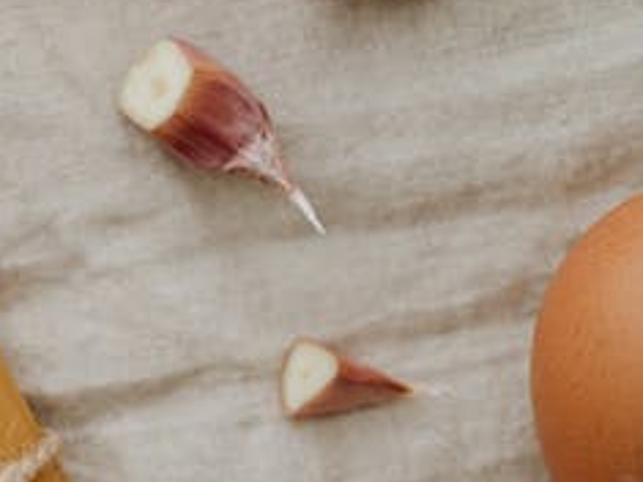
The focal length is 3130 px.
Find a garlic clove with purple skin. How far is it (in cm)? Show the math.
Pixel: (209, 119)
Endpoints: (138, 61), (324, 228)
Size in pixels = √((324 − 138)² + (228 − 61)²) = 250 px
Actual size ≈ 3.4 cm
Depth = focal length × actual size / size in pixels = 3130 × 3.4 / 250 = 42.6 cm
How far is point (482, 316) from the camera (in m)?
0.436
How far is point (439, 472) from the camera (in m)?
0.436
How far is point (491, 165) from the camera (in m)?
0.435
